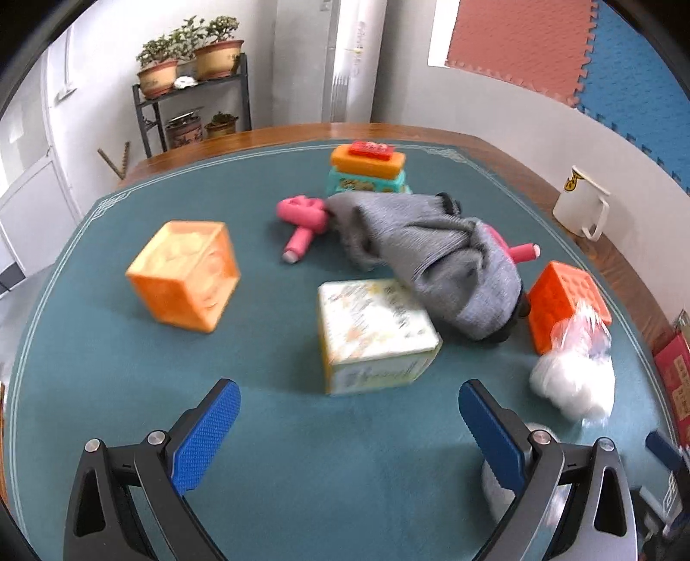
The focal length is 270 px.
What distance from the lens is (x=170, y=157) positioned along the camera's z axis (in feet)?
1.34

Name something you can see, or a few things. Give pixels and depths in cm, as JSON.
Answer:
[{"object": "box", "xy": [375, 335], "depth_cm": 11.3}]

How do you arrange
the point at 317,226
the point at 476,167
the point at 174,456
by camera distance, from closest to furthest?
the point at 174,456, the point at 317,226, the point at 476,167

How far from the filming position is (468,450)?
0.397ft

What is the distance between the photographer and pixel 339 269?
0.666ft

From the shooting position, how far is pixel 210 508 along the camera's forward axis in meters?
0.09

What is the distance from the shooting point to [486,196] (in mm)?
322

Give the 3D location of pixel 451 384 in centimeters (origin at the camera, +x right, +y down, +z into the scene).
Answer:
(6.3, 4.9, 14.7)

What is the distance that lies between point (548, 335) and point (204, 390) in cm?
22.8

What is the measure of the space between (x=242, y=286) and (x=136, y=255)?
145mm

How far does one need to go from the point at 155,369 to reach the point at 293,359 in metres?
0.10

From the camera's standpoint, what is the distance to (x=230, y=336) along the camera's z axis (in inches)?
6.25

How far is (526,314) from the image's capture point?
0.527 feet

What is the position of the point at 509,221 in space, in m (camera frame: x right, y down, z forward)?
(0.206, -0.105, 0.284)

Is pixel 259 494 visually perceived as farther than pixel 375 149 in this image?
No

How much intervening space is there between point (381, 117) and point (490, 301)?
1.46 m

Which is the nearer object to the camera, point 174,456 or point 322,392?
point 174,456

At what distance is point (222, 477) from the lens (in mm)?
104
